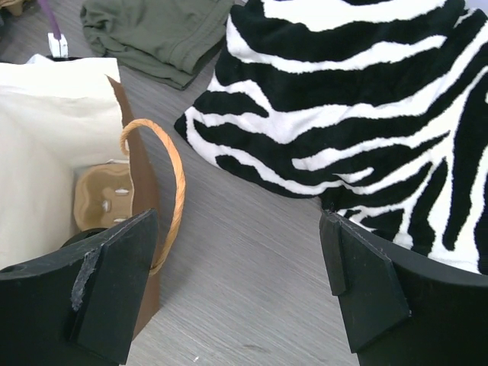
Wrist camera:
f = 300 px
Question: Please report the left/right offset of the zebra pillow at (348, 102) from the gripper.
Answer: 13.3 centimeters to the right

Question: Report the distance the zebra pillow lies ahead of the fingertips along the gripper's heading.
Answer: 24.1 centimeters

